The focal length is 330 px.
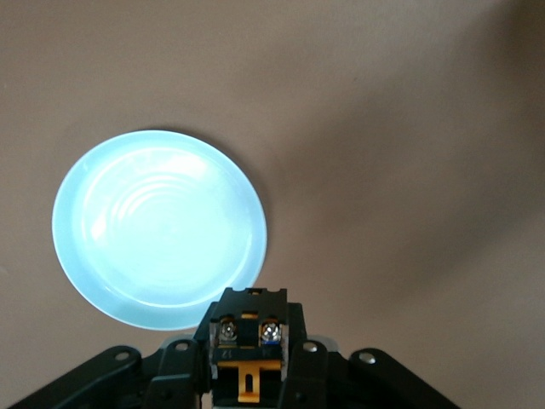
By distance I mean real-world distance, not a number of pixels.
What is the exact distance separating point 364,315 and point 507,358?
185mm

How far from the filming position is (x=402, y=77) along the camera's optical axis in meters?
0.293

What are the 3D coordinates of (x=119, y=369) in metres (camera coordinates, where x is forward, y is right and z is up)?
(0.102, -0.049, -0.050)

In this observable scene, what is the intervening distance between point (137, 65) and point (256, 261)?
0.653 feet

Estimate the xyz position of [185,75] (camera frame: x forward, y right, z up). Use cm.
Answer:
(27.9, -7.6, 11.3)

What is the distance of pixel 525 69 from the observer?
0.300 metres

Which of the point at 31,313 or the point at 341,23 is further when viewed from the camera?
the point at 31,313

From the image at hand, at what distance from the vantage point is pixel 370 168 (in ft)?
1.020

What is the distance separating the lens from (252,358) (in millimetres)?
114

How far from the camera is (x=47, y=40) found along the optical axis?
265 mm

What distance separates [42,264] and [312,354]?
0.994 feet

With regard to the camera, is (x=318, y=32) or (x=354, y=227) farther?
(x=354, y=227)

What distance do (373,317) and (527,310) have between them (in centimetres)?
17.7

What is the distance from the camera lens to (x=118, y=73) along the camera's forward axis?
275 millimetres

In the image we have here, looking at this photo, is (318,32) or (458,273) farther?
(458,273)

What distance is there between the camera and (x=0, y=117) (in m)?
0.275

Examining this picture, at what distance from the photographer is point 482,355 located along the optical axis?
37.3 centimetres
